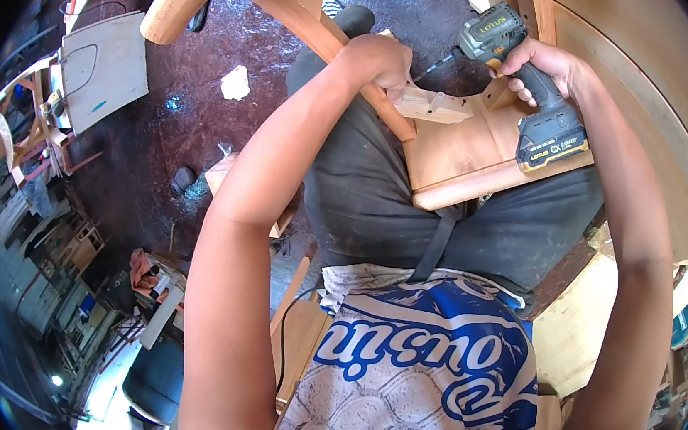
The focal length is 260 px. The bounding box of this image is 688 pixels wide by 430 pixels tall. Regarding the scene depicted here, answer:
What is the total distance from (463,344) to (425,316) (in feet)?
0.164

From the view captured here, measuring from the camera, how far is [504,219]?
35.1cm

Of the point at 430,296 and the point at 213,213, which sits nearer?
the point at 213,213

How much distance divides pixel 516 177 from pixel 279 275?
1.539 meters

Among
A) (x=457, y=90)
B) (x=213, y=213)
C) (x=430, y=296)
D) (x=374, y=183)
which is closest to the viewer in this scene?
(x=213, y=213)

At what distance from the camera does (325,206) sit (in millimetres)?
379

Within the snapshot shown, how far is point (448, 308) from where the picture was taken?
249 millimetres

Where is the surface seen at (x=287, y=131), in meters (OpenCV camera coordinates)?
(-0.053, -0.078, 0.227)

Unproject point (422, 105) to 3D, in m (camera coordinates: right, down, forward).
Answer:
(0.124, -0.180, 0.375)

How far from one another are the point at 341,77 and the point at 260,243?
0.185 meters

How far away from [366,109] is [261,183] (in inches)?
7.62

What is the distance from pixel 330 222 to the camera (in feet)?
1.287

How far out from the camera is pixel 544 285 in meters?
1.046

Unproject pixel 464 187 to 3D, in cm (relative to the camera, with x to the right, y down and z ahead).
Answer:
(19.1, -4.5, 37.3)

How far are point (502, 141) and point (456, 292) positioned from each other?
0.260 meters

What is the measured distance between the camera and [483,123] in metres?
0.375

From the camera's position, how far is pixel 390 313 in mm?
239

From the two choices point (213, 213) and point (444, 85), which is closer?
point (213, 213)

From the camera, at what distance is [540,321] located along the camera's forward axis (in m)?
1.197

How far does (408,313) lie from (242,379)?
17.0 centimetres

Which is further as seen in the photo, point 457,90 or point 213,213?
point 457,90

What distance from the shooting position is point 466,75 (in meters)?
0.635

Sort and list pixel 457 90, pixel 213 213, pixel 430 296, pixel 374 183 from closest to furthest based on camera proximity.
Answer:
pixel 213 213 < pixel 430 296 < pixel 374 183 < pixel 457 90
